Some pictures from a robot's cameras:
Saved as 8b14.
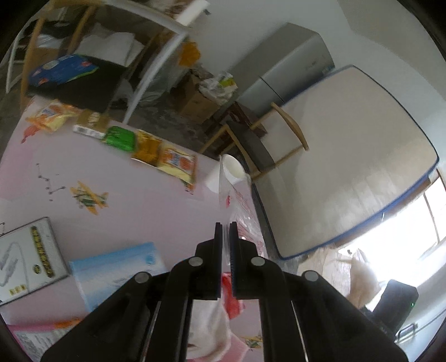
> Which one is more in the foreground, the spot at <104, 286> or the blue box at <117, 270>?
the spot at <104, 286>
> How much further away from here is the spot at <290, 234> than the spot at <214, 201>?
911 mm
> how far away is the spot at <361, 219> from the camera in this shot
984 mm
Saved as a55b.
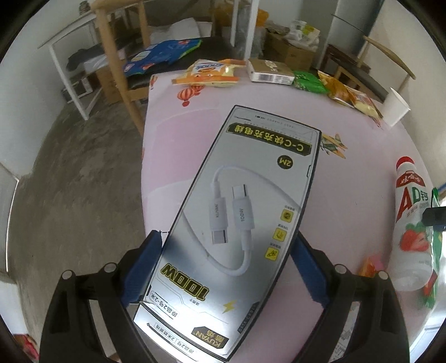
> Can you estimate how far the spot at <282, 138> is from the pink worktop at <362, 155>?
179 mm
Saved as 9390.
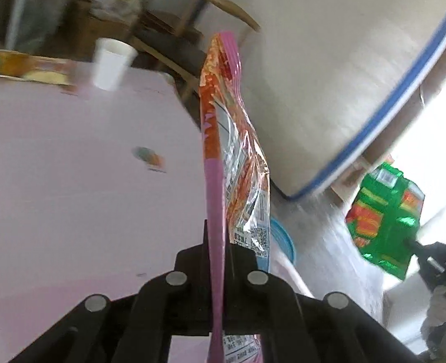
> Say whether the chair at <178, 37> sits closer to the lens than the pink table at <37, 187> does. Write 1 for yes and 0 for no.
0
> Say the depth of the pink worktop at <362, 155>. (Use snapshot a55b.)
186 mm
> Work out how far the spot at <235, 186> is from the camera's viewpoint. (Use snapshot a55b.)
107 mm
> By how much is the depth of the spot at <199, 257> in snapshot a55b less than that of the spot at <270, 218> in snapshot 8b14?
1394 mm
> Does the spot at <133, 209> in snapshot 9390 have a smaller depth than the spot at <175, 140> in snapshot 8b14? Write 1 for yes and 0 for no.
1
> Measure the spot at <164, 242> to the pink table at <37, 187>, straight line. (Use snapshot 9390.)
164 mm
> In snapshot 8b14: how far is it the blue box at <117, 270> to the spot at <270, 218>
1447 mm
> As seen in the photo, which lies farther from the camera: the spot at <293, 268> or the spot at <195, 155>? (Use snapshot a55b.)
the spot at <195, 155>
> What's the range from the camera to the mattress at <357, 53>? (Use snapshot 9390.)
1078 mm
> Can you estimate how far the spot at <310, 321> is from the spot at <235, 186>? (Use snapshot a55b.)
133 mm
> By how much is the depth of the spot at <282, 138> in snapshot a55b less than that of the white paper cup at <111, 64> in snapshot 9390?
289 mm
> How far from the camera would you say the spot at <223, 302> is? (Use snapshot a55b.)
81 mm
